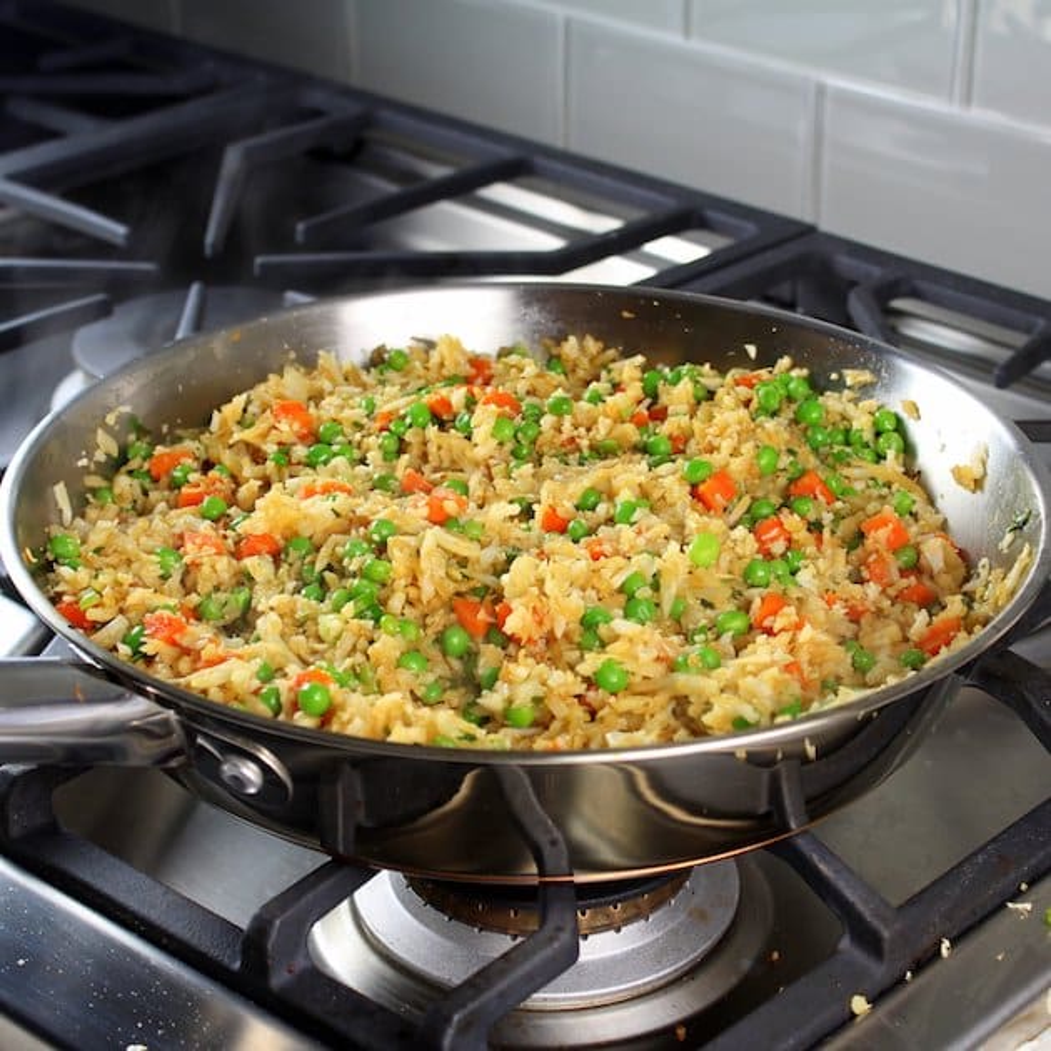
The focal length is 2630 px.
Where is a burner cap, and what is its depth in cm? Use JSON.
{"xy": [162, 324], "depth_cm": 101.4}
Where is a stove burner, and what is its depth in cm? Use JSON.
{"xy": [526, 908], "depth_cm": 73.5}
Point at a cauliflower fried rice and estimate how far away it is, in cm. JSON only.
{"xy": [521, 551], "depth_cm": 79.8}
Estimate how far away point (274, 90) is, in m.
1.18
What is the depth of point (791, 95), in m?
1.03
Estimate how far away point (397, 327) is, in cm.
90.9
